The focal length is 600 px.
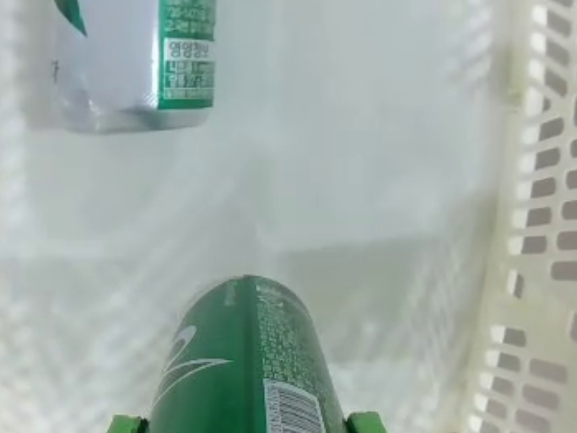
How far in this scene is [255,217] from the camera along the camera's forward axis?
23.2 centimetres

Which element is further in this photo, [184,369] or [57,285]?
[57,285]

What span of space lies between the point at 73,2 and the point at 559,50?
16.9 cm

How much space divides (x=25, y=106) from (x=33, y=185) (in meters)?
0.030

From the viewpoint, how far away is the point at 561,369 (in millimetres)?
199

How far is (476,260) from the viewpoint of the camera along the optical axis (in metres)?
0.256

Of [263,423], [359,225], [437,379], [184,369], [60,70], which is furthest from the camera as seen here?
[437,379]

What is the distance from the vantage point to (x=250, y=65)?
218 millimetres

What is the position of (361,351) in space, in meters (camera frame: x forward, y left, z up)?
(0.256, -0.032, -0.058)

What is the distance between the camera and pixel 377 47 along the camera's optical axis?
8.90 inches

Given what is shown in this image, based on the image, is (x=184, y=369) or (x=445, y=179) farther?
(x=445, y=179)

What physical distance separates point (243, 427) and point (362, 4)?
0.169 metres

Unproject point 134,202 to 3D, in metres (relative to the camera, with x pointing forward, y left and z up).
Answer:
(0.221, 0.058, 0.006)

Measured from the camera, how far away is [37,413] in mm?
231

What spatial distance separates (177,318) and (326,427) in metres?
0.126

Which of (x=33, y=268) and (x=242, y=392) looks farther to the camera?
(x=33, y=268)

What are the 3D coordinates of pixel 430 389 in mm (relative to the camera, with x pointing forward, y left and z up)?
(268, -68, -79)

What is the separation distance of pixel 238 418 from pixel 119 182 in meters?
0.131

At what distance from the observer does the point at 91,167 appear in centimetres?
21.4

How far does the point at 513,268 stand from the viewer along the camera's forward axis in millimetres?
238

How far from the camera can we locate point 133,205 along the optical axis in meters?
0.221

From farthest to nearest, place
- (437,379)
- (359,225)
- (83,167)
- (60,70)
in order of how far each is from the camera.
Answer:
(437,379), (359,225), (83,167), (60,70)

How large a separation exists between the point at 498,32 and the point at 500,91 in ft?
0.082
